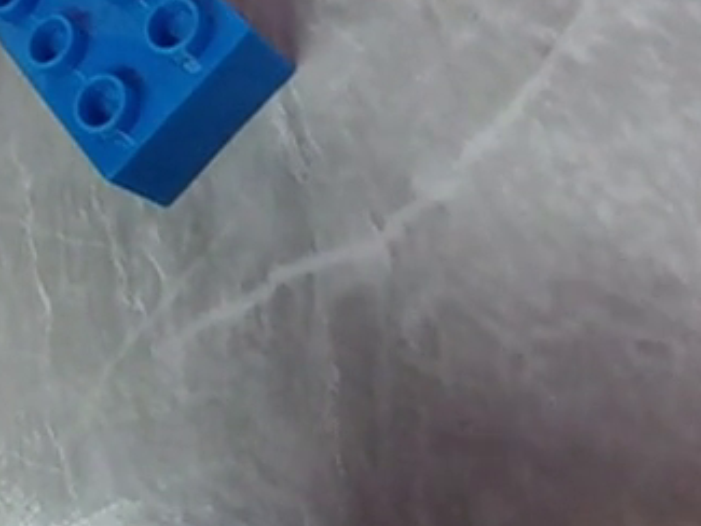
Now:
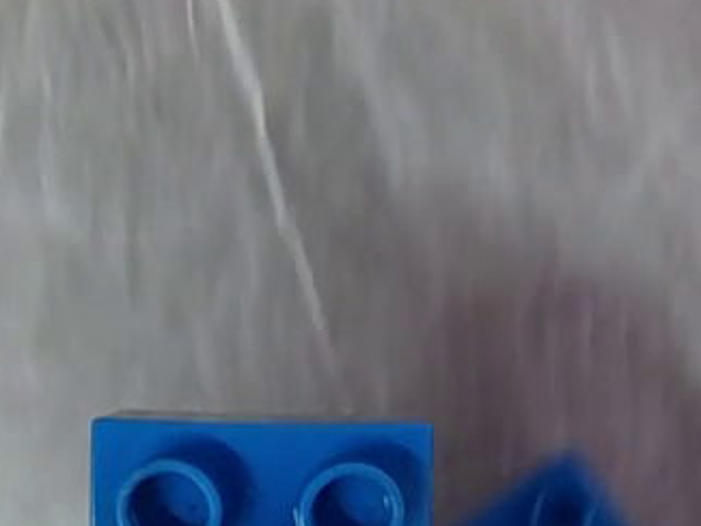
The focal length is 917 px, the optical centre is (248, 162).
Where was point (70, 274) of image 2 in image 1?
out of view
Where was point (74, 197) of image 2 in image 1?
out of view
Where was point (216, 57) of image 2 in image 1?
out of view
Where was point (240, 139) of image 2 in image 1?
out of view
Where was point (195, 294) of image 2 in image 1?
out of view
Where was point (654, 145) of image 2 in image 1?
out of view
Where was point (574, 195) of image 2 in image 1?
out of view
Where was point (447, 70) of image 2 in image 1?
out of view
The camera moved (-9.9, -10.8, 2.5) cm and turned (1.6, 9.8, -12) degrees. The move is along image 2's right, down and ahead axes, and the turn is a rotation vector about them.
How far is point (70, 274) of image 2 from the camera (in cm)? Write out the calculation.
In image 1: out of view, so can't triangulate
Depth by eye ≈ 17.4 cm
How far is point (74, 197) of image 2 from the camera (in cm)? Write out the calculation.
In image 1: out of view, so can't triangulate
Depth by eye ≈ 17.9 cm
